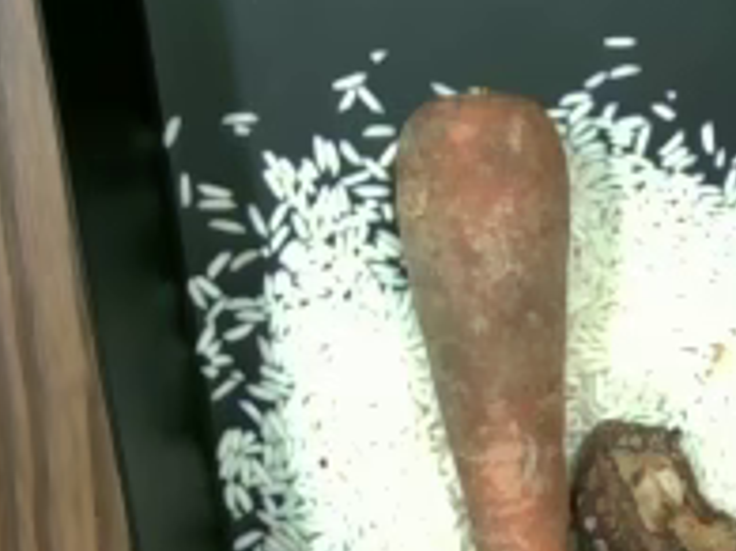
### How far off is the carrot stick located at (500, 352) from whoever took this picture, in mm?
229

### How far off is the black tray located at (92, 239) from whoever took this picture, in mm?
245

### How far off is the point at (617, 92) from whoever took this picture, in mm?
255

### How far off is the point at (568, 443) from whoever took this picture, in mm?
258

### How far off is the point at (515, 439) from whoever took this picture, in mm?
234

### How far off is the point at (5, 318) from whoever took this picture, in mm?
265

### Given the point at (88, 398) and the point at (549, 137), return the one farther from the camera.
point at (88, 398)

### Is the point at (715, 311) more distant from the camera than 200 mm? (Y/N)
Y

